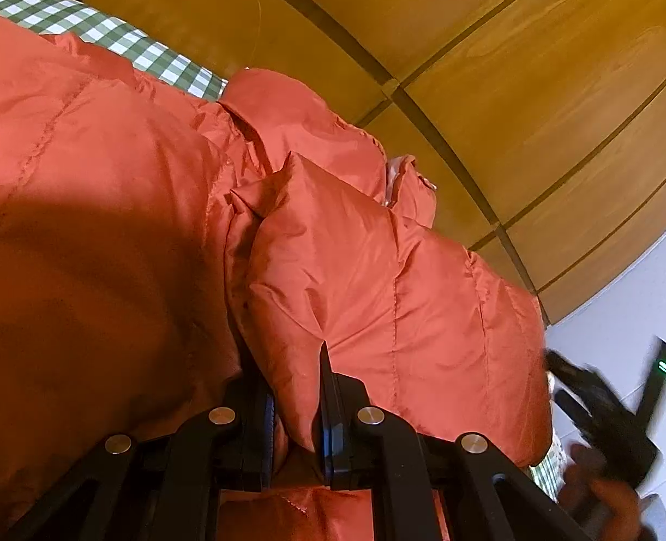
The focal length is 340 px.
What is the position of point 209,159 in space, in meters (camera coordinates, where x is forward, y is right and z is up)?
(0.140, -0.055, 0.051)

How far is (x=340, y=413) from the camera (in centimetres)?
8.4

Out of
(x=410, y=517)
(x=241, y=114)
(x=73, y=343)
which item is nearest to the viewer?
(x=410, y=517)

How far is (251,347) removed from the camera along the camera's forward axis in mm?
103

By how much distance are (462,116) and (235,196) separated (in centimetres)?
41.4

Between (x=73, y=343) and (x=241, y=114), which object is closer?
(x=73, y=343)

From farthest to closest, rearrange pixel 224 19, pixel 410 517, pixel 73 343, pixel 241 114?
pixel 224 19
pixel 241 114
pixel 73 343
pixel 410 517

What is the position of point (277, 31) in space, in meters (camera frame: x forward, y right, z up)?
(0.318, -0.056, 0.280)

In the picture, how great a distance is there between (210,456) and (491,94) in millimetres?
517

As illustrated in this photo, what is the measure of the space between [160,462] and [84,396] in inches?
1.28

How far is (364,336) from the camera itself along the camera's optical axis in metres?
0.130

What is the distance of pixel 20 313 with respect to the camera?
5.9 cm

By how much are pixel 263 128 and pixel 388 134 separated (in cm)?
30.6

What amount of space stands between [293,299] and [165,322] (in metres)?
0.043

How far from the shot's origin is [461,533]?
5.3 cm

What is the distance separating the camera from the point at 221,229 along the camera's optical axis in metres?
0.129

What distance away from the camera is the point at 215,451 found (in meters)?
0.067

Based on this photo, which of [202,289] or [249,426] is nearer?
[249,426]

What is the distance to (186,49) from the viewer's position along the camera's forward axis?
308 millimetres

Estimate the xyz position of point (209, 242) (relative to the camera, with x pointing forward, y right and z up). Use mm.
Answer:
(126, -48, 11)

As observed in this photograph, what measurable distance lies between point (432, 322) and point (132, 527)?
0.143 m

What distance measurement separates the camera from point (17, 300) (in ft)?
0.192
